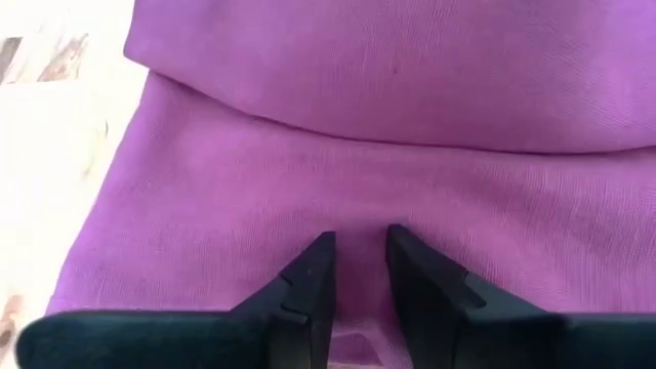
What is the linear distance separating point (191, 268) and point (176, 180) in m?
0.03

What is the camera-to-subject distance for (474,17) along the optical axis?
10.1cm

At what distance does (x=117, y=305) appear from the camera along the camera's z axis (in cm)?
10.4

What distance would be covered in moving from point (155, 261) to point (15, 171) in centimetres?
7.8

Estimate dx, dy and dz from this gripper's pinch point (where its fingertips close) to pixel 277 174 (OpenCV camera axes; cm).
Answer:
(-2.9, -2.4, 0.6)

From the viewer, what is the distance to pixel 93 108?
138 mm

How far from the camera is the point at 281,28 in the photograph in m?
0.12

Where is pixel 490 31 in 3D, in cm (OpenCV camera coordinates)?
(4.9, -4.8, 10.1)

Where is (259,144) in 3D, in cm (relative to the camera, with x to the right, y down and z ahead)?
(-2.6, -1.6, 12.0)

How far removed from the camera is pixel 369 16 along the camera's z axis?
10.7cm

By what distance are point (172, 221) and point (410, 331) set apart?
8.2 cm

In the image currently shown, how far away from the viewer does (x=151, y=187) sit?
0.12 meters

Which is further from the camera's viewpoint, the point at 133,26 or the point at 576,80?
the point at 133,26

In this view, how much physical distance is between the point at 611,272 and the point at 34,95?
227 mm

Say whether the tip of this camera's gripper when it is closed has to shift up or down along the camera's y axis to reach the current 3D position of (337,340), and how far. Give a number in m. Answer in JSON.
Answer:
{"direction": "down", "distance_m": 0.027}

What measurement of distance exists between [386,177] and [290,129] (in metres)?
0.04

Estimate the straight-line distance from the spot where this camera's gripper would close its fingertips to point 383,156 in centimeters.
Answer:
3.1

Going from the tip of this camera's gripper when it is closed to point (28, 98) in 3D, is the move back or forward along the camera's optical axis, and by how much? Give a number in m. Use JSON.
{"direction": "forward", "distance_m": 0.034}

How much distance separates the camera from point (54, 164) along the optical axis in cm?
13.0

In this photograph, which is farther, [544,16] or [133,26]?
[133,26]

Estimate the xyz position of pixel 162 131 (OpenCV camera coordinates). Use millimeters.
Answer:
(-63, -21, 124)

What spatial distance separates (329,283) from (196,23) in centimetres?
10.7

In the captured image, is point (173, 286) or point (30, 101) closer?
point (173, 286)

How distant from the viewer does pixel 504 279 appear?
9.7 cm

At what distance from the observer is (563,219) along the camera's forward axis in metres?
0.10
